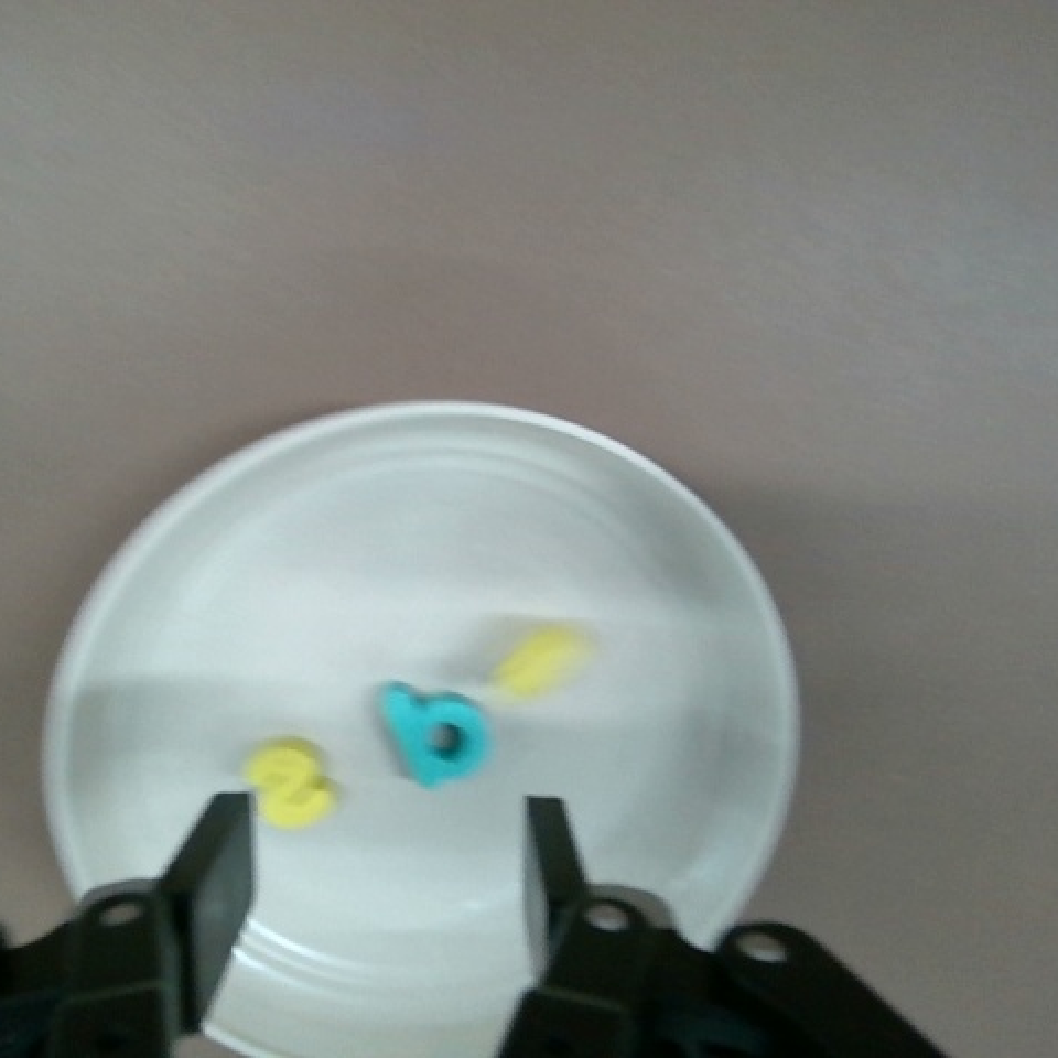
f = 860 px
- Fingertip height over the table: 8.6 cm
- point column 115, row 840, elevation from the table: 1.7 cm
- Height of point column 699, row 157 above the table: 0.0 cm
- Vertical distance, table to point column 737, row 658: 1.8 cm
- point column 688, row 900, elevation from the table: 1.8 cm
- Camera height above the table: 23.3 cm
